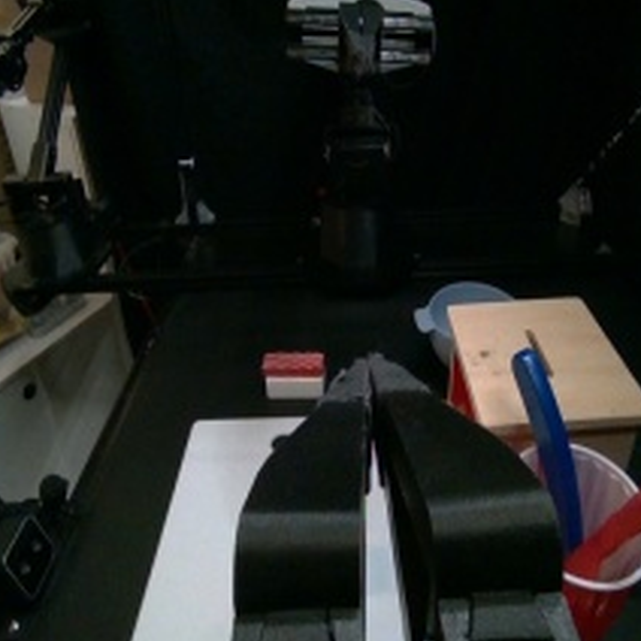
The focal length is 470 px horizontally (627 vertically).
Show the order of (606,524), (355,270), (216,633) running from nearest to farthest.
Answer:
1. (606,524)
2. (216,633)
3. (355,270)

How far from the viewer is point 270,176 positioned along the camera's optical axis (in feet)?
3.069

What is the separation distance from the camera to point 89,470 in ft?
1.682

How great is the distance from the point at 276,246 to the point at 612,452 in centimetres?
60.5

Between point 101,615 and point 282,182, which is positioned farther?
point 282,182

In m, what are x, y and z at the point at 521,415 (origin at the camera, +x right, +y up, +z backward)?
(0.169, -0.060, -0.386)

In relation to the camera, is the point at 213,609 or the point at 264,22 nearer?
the point at 213,609

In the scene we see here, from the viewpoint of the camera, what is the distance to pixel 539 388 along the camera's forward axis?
0.338 m

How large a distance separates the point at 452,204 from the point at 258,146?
39.1cm

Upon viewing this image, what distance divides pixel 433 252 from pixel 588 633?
576mm

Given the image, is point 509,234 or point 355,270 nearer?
point 355,270

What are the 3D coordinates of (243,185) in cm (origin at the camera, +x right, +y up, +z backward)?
(-15.1, 19.9, -94.7)

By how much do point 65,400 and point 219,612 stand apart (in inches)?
34.55

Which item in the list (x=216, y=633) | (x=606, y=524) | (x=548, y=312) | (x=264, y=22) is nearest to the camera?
(x=606, y=524)

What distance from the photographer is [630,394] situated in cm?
38.9

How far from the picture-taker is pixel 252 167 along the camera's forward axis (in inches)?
36.69

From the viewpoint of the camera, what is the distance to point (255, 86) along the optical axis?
2.877 ft

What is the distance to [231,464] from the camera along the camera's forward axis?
0.513 m

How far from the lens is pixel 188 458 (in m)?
0.520

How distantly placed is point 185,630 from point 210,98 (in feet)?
2.342

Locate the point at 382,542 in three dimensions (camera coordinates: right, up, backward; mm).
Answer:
(58, -155, -435)

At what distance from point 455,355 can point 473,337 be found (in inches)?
1.00

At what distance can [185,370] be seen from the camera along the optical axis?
623mm
